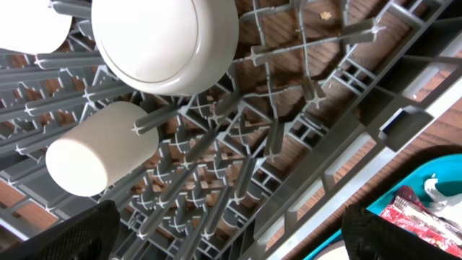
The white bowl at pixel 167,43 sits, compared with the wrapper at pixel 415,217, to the left in the photo.
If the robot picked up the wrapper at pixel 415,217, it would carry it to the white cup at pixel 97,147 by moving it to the left in the frame.
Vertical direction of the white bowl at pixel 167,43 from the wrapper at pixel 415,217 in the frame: up
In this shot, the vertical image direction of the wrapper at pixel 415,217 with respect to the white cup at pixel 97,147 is down.
